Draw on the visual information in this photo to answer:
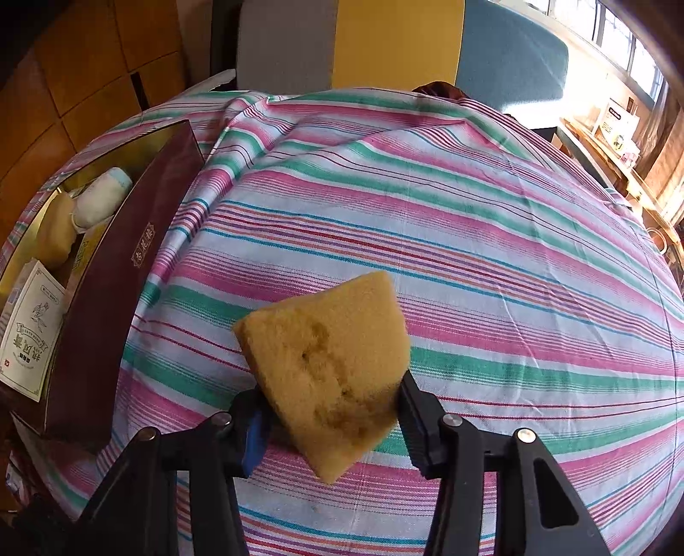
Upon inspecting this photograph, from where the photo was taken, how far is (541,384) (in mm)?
121

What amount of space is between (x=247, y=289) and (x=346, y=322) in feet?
0.243

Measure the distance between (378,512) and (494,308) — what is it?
13.6 centimetres

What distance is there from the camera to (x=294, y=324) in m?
0.094

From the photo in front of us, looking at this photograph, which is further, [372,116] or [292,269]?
[372,116]

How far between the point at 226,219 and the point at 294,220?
51 millimetres

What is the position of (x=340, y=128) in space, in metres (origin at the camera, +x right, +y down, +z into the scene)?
(0.005, -0.189, 0.248)

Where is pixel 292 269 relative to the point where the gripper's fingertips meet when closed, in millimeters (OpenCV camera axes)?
(-27, -54, 24)

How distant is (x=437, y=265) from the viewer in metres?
0.162

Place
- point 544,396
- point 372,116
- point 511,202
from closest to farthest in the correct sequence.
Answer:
point 544,396 < point 511,202 < point 372,116

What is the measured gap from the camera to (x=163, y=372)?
114 millimetres

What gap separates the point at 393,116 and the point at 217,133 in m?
0.219

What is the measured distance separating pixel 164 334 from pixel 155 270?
0.192ft

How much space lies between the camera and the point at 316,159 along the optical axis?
0.660 feet

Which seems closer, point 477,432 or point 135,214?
point 477,432

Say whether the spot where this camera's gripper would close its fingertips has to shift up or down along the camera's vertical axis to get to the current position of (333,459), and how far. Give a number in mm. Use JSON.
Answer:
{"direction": "down", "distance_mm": 29}

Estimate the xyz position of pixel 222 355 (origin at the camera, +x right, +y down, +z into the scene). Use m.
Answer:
(-0.059, 0.029, 0.125)

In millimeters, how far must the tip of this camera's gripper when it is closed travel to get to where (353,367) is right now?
35

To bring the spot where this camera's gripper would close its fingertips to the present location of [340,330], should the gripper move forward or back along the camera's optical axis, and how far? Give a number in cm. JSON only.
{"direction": "back", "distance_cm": 3.2}

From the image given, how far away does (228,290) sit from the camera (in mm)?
144

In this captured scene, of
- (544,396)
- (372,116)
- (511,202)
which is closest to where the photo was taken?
(544,396)

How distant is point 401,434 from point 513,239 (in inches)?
7.03

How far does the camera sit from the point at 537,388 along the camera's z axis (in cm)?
12.0

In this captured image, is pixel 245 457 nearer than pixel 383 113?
Yes

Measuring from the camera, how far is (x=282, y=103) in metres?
0.281

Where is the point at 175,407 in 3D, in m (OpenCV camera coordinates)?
(-0.082, 0.055, 0.107)

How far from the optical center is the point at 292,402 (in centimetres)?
9.0
